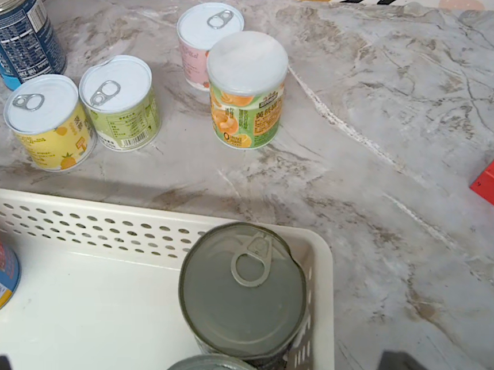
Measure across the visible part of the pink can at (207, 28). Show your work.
Actual span: about 8.5 cm
Endpoints: (183, 70), (223, 3)
Span in pixels = sqrt((223 - 183)^2 + (70 - 3)^2) = 78 px
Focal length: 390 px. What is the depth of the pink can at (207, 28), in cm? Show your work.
Distance from the camera = focal length * actual span / span in pixels = 390 * 8.5 / 78 = 42.5 cm
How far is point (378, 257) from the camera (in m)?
0.335
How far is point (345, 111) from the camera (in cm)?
42.6
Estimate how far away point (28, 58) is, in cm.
45.2
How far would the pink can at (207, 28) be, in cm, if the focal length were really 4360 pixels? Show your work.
Distance from the camera = focal length * actual span / span in pixels = 4360 * 8.5 / 78 = 475.1 cm
